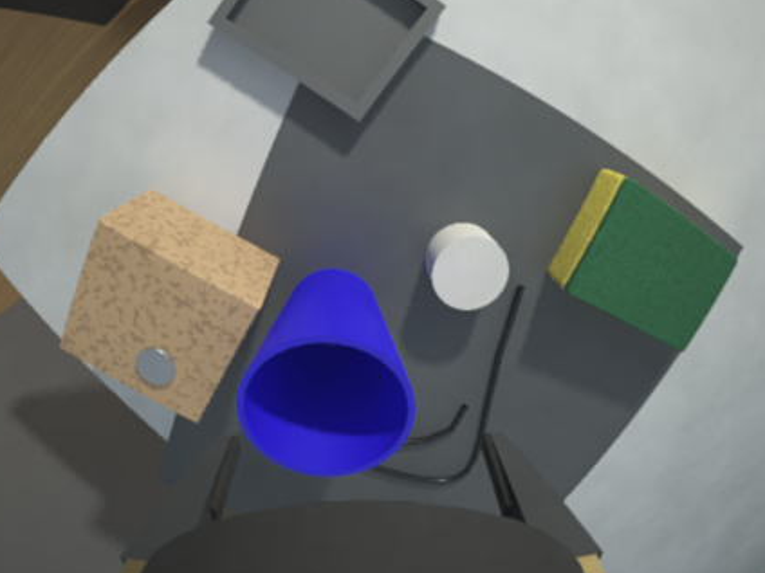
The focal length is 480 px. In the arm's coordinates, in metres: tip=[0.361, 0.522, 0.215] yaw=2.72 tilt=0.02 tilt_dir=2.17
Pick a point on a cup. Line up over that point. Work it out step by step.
Cup: at (327, 382)
Going straight down, the gripper lands at: (354, 245)
Gap right in the picture ≈ -0.016 m
Gap up in the picture ≈ -0.066 m
Picture right, in the arm's axes = (cos(yaw), sin(yaw)) = (cos(2.72), sin(2.72)) = (-0.912, 0.409)
Picture up, in the arm's axes = (-sin(yaw), cos(yaw)) = (-0.409, -0.912)
Move = gap right · picture right + gap up · picture up = -0.016 · (-0.912, 0.409) + (-0.066) · (-0.409, -0.912) = (0.042, 0.054) m
New position = tip + move = (0.361, 0.522) + (0.042, 0.054) = (0.403, 0.576) m
Length of the move = √(0.042² + 0.054²) = 0.068 m
Already lined up (within 0.02 m)? 0.068 ≥ 0.02, so no
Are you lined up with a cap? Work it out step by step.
Cap: at (466, 265)
Going straight down, the gripper lands at: (354, 245)
Gap right in the picture ≈ 0.058 m
Gap up in the picture ≈ -0.003 m
Picture right, in the arm's axes = (cos(yaw), sin(yaw)) = (cos(2.72), sin(2.72)) = (-0.912, 0.409)
Picture up, in the arm's axes = (-sin(yaw), cos(yaw)) = (-0.409, -0.912)
Move = gap right · picture right + gap up · picture up = 0.058 · (-0.912, 0.409) + (-0.003) · (-0.409, -0.912) = (-0.052, 0.026) m
New position = tip + move = (0.361, 0.522) + (-0.052, 0.026) = (0.309, 0.548) m
Length of the move = √((-0.052)² + 0.026²) = 0.058 m
Lined up (within 0.02 m)? 0.058 ≥ 0.02, so no
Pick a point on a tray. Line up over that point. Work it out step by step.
Tray: at (327, 11)
Going straight down, the gripper lands at: (354, 245)
Gap right in the picture ≈ -0.012 m
Gap up in the picture ≈ 0.129 m
Picture right, in the arm's axes = (cos(yaw), sin(yaw)) = (cos(2.72), sin(2.72)) = (-0.912, 0.409)
Picture up, in the arm's axes = (-sin(yaw), cos(yaw)) = (-0.409, -0.912)
Move = gap right · picture right + gap up · picture up = -0.012 · (-0.912, 0.409) + 0.129 · (-0.409, -0.912) = (-0.042, -0.123) m
New position = tip + move = (0.361, 0.522) + (-0.042, -0.123) = (0.319, 0.399) m
Length of the move = √((-0.042)² + (-0.123)²) = 0.130 m
Already lined up (within 0.02 m)? 0.130 ≥ 0.02, so no
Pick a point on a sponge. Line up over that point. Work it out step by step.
Sponge: at (641, 262)
Going straight down, the gripper lands at: (354, 245)
Gap right in the picture ≈ 0.162 m
Gap up in the picture ≈ -0.001 m
Picture right, in the arm's axes = (cos(yaw), sin(yaw)) = (cos(2.72), sin(2.72)) = (-0.912, 0.409)
Picture up, in the arm's axes = (-sin(yaw), cos(yaw)) = (-0.409, -0.912)
Move = gap right · picture right + gap up · picture up = 0.162 · (-0.912, 0.409) + (-0.001) · (-0.409, -0.912) = (-0.147, 0.067) m
New position = tip + move = (0.361, 0.522) + (-0.147, 0.067) = (0.214, 0.589) m
Length of the move = √((-0.147)² + 0.067²) = 0.162 m
Already lined up (within 0.02 m)? 0.162 ≥ 0.02, so no
